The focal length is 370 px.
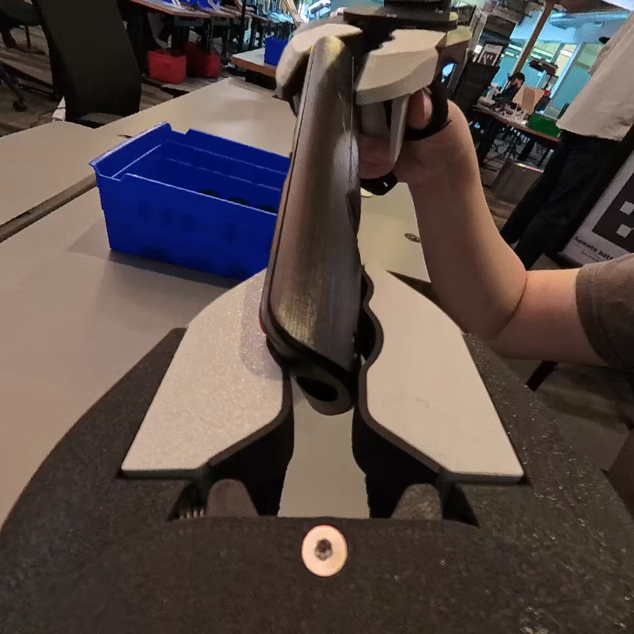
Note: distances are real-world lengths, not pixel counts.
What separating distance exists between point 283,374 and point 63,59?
1.351m

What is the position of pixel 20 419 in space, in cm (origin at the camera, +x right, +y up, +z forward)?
(-20.3, -6.8, 26.9)

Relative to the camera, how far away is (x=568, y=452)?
0.068 metres

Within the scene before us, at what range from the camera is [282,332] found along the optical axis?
7.9cm

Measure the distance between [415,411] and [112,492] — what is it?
0.054 meters

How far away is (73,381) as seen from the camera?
0.983ft

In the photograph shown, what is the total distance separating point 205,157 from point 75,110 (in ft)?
2.736

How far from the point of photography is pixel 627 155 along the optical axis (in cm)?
64.0

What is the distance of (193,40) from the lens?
4.761 metres

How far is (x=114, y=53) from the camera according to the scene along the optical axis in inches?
47.69

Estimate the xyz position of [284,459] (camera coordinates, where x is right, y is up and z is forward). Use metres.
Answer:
(-0.007, -0.029, 0.079)

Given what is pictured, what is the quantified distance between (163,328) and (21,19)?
9.740 ft

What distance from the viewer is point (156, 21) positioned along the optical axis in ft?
12.215

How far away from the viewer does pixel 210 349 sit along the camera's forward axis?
8.9 cm

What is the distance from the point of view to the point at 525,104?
4078 mm

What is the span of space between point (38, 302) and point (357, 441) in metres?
0.380

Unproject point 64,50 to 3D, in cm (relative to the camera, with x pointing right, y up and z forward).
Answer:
(-69.7, 74.2, 99.8)

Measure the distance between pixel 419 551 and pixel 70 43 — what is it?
1.449 meters
